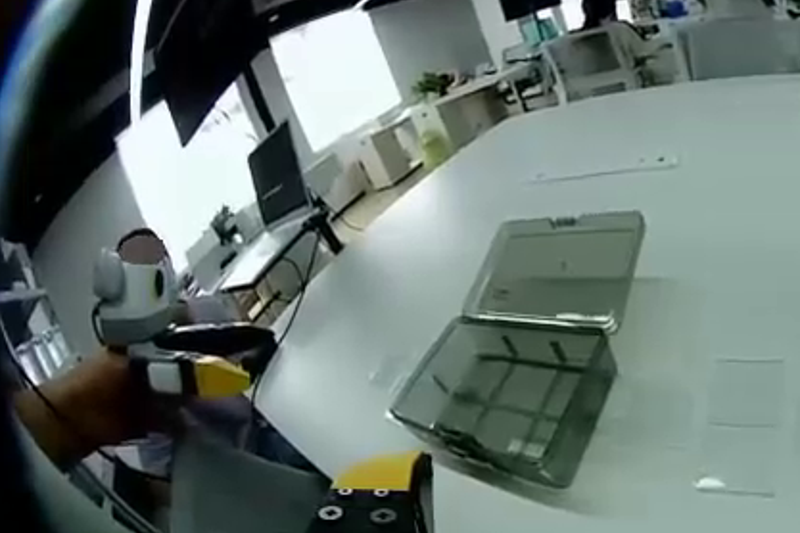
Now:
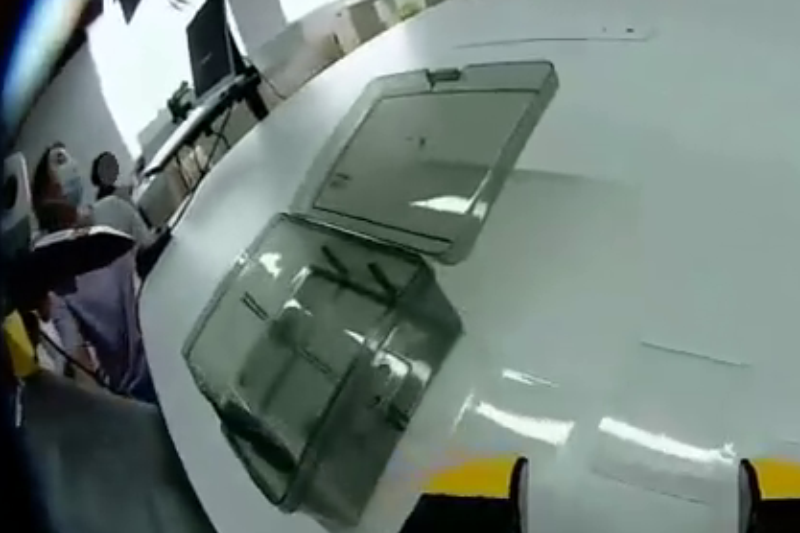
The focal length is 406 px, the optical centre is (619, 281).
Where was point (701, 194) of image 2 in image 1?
[736, 277]
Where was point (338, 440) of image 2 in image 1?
[567, 428]
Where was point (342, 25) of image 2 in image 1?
[367, 153]
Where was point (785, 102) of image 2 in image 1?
[781, 200]
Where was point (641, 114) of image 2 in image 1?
[688, 229]
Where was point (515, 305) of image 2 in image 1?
[643, 355]
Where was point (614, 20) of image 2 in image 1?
[644, 149]
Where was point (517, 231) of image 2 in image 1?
[630, 316]
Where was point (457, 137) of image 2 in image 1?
[588, 262]
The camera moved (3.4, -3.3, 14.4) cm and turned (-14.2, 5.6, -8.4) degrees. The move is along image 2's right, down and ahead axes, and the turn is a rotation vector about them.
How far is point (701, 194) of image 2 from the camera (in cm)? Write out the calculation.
Match in image 1: (736, 277)
Lens distortion: small
Corrected for the turn = (736, 277) rotated by (14.2, -5.6, 8.4) degrees = (703, 190)
Disparity in y = 190 - 194 = -4 px, too small to triangulate
Estimated depth ≈ 22.6 cm
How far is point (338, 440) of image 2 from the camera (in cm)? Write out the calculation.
Match in image 1: (567, 428)
Lens distortion: too large to triangulate
Estimated depth ≈ 11.1 cm
